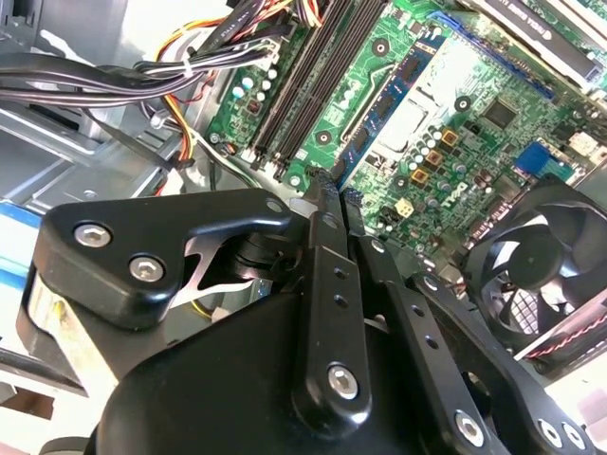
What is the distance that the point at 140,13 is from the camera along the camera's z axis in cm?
26.6

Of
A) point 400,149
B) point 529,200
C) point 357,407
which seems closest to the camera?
point 357,407

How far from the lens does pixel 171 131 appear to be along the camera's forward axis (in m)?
0.280

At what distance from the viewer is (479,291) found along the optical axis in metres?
0.264

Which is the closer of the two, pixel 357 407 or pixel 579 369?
pixel 357 407

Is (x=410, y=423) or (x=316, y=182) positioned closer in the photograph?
(x=410, y=423)

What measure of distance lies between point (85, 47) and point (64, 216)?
26.6 centimetres

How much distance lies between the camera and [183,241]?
0.084 m

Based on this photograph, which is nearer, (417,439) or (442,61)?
(417,439)

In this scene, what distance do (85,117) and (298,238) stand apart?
258 mm

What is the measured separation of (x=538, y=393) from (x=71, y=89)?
241mm

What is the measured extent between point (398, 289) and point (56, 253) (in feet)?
0.254

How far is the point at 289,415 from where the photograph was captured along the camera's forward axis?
0.200 ft

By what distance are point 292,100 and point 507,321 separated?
0.206 meters

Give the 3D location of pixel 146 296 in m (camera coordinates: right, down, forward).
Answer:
(-0.028, 0.013, 0.068)

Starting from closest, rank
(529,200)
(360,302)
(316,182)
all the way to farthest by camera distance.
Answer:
(360,302) → (316,182) → (529,200)

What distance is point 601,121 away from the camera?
0.759ft

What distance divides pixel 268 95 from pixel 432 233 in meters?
0.185

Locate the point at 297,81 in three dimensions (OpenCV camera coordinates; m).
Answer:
(-0.003, -0.101, 0.265)

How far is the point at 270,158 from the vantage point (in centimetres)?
29.5

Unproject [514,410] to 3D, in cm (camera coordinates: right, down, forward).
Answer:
(4.6, 4.0, 8.1)

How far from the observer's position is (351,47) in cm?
25.5

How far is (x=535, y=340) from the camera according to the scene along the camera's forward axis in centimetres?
20.4
